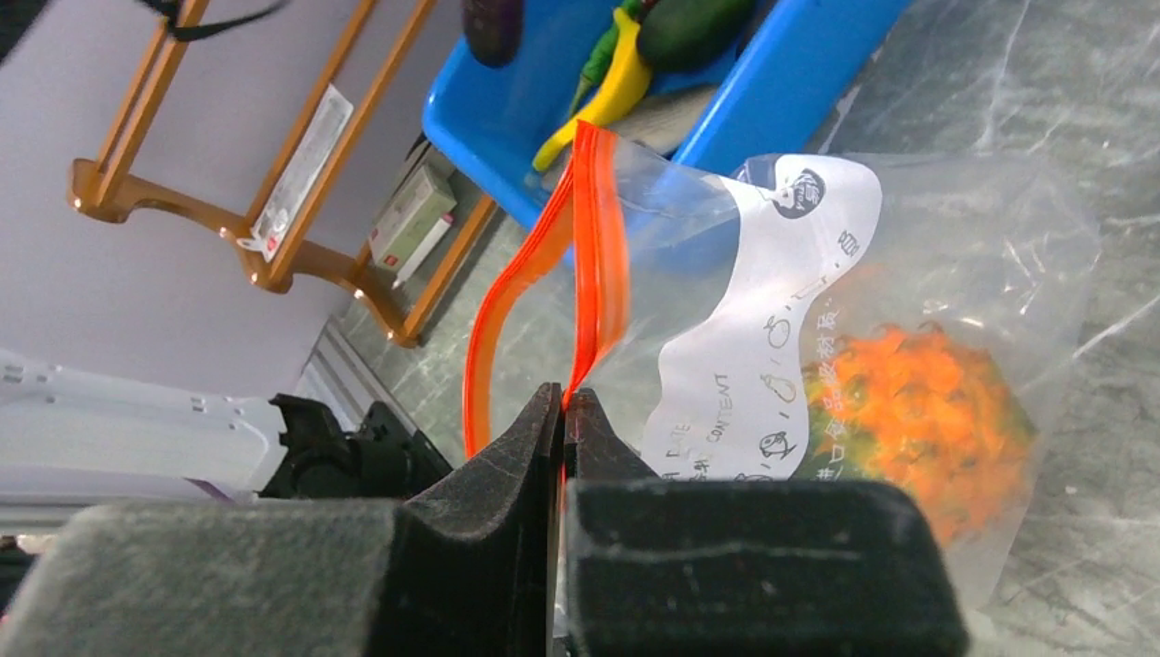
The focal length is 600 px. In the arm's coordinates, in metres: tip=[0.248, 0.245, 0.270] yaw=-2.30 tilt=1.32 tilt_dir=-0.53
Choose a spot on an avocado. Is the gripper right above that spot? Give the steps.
Avocado: pixel (690, 28)
Spot straight below the gripper: (864, 489)
Offset right in the picture ≈ -0.055 m
Offset up in the picture ≈ 0.341 m
Picture right, in the arm's axes = (cos(yaw), sin(yaw)) = (cos(-2.30), sin(-2.30)) = (-0.666, -0.746)
Picture up, in the arm's axes = (-sin(yaw), cos(yaw)) = (0.746, -0.666)
Move = offset right × picture right + offset up × picture up = -0.055 × (-0.666, -0.746) + 0.341 × (0.746, -0.666) = (0.291, -0.186) m
New position = tip + move = (0.248, 0.245) + (0.291, -0.186) = (0.539, 0.059) m
Distance to move = √(0.291² + (-0.186)²) = 0.345 m
Lined up (within 0.02 m)? 0.345 ≥ 0.02, so no
